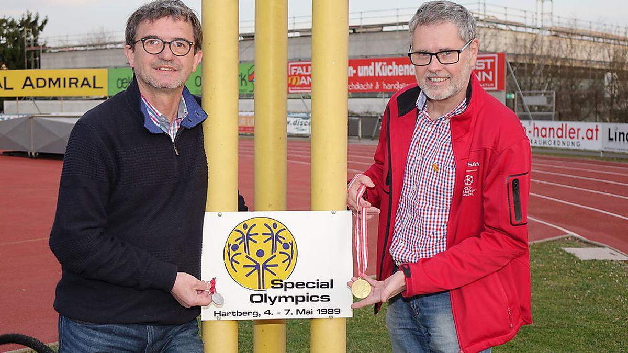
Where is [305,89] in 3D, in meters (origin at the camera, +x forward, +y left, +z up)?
(32.59, 0.38, 3.81)

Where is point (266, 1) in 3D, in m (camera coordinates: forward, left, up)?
(2.84, 0.18, 0.66)

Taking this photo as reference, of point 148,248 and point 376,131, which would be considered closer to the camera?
point 148,248

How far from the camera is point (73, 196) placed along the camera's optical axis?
7.82 ft

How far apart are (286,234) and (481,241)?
0.68m

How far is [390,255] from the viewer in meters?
2.87

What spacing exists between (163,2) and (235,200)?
0.74 m

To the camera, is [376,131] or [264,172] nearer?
[264,172]

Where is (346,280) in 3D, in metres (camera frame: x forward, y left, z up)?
(2.70, -0.12, -0.37)

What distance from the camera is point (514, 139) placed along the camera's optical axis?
8.28 ft

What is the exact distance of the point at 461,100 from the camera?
2695 millimetres

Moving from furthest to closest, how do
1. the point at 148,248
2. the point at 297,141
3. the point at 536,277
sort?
the point at 297,141, the point at 536,277, the point at 148,248

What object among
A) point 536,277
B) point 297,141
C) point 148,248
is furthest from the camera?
point 297,141

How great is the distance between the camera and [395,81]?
103ft

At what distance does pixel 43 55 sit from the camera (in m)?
55.4

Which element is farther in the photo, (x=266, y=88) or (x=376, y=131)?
(x=376, y=131)

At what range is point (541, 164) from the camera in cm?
2183

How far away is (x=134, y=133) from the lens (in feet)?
8.37

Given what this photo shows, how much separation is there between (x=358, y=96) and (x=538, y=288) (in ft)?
112

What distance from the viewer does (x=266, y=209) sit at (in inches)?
112

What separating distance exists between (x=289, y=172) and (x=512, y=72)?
14898 mm

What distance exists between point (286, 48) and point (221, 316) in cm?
105

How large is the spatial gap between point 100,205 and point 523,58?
132 feet
